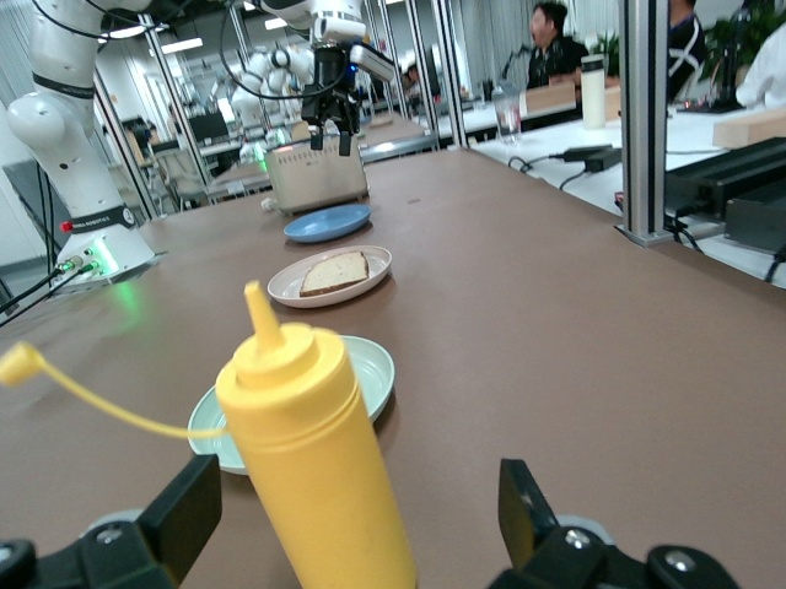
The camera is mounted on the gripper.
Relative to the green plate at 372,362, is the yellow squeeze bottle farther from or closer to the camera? closer
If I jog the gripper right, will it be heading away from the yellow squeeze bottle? yep
